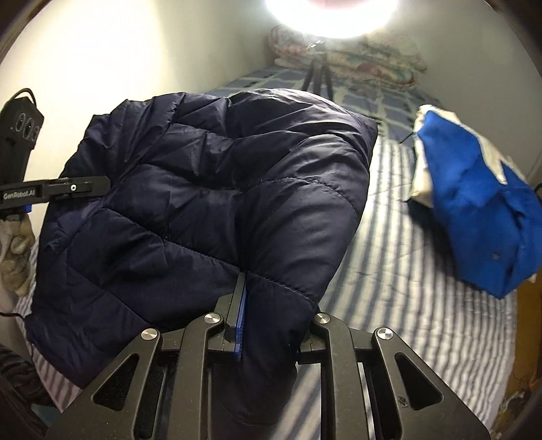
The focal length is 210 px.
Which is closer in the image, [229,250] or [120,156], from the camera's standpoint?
[229,250]

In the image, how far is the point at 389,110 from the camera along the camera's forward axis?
1.657 ft

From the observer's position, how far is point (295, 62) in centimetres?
77.6

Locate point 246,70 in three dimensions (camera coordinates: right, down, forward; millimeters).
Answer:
(-98, -714, 760)

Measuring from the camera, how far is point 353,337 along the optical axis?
6.5 centimetres

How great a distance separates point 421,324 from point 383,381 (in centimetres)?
18.1

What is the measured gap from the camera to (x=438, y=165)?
0.640ft

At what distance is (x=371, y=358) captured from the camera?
0.056 m

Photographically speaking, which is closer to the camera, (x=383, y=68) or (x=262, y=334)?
(x=262, y=334)

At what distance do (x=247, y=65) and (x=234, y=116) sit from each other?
32.74 inches

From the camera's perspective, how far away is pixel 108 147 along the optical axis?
0.181 meters

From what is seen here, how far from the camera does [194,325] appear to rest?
6.8cm

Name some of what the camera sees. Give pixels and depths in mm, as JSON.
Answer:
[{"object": "jacket", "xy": [203, 203], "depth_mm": 158}]

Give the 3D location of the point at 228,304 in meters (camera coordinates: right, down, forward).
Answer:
(-0.017, 0.034, 0.084)

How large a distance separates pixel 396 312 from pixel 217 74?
87.7 centimetres

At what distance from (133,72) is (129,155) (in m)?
0.419

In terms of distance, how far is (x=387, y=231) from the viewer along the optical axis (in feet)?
0.738
